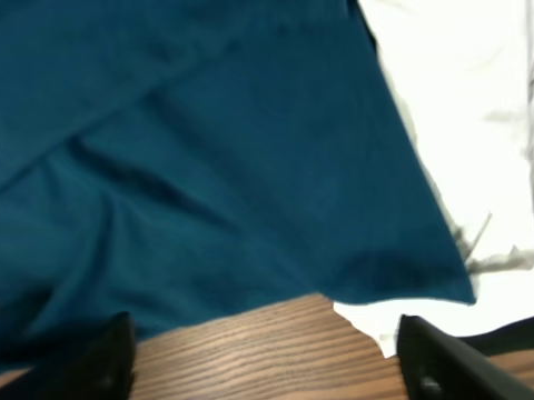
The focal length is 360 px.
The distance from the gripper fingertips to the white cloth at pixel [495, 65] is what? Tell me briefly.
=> Distance from the fingertips to the white cloth: 193 millimetres.
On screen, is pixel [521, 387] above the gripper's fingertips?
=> No.
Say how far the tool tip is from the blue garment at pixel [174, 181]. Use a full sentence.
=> The straight-line distance between the gripper tips and the blue garment is 201 millimetres.
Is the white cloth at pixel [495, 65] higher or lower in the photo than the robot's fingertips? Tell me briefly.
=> In the photo, the white cloth at pixel [495, 65] appears higher than the robot's fingertips.
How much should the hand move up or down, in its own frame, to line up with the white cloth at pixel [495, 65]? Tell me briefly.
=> The gripper should go 57 millimetres up.
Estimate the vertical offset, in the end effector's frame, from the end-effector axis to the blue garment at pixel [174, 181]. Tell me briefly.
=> Shift 31 millimetres down.
